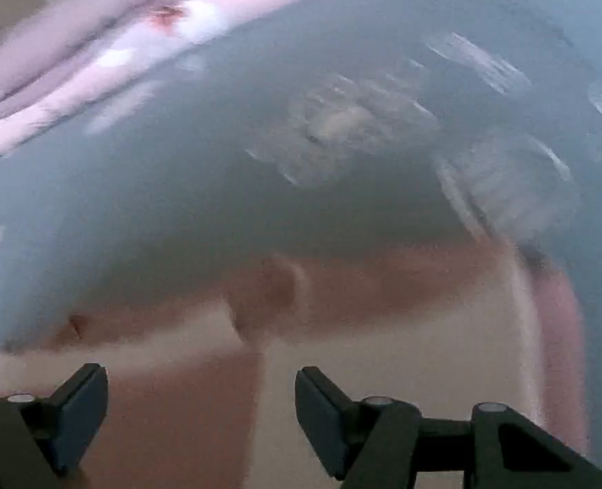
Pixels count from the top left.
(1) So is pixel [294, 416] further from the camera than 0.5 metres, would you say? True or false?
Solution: false
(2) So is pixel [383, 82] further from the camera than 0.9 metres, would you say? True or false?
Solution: false
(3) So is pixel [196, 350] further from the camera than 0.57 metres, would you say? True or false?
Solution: false
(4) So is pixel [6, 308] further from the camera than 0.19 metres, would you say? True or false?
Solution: true
